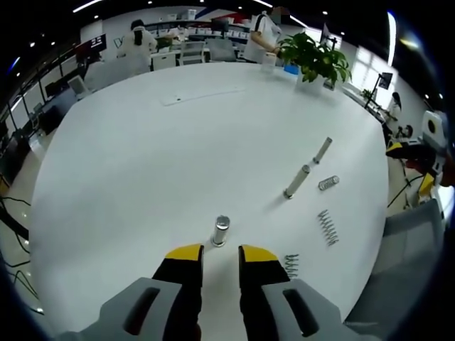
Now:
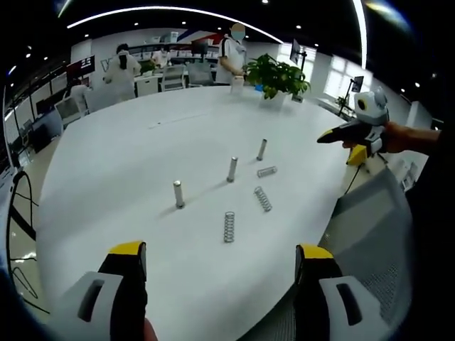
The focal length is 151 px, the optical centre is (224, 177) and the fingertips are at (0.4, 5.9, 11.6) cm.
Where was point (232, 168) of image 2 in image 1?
[298, 182]
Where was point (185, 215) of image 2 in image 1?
[227, 254]
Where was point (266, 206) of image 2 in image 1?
[332, 236]
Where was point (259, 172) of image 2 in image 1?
[321, 183]
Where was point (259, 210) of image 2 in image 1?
[323, 242]
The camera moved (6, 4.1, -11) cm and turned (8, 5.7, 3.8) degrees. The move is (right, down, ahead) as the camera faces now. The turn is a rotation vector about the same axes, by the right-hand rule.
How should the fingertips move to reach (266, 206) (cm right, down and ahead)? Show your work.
Same point in image 1: (332, 236)
Lens distortion: too large to triangulate
Depth by eye ≈ 27.1 cm
Right of the camera ≈ 7.9 cm
Down from the camera ≈ 5.5 cm
Offset = (right, down, depth) - fingertips = (7.9, 5.5, 27.1) - (0.4, 5.9, 11.6) = (7.5, -0.4, 15.5) cm
Between the fingers? no
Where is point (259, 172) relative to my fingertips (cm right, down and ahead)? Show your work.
Same point in image 1: (321, 183)
Lens distortion: too large to triangulate
Depth by eye ≈ 33.1 cm
Right of the camera ≈ 8.0 cm
Down from the camera ≈ -1.1 cm
Offset = (right, down, depth) - fingertips = (8.0, -1.1, 33.1) - (0.4, 5.9, 11.6) = (7.6, -7.0, 21.5) cm
Between the fingers? no
